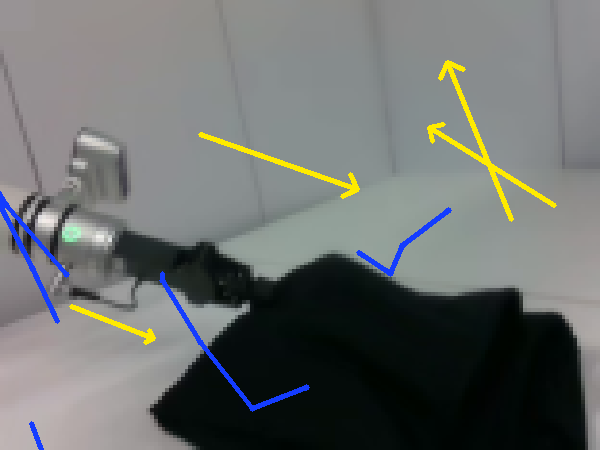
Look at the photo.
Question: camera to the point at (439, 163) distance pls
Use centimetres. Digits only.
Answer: 130.5

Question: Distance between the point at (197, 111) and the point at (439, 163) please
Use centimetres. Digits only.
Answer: 56.8

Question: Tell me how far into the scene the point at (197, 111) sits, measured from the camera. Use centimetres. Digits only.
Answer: 106.0

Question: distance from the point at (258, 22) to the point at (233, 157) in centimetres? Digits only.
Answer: 27.1

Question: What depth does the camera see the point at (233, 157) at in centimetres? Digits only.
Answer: 111.5

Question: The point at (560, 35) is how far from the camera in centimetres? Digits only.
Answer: 103.7

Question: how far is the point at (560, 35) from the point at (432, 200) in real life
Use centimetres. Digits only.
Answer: 37.0

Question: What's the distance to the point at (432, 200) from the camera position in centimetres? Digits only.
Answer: 108.3

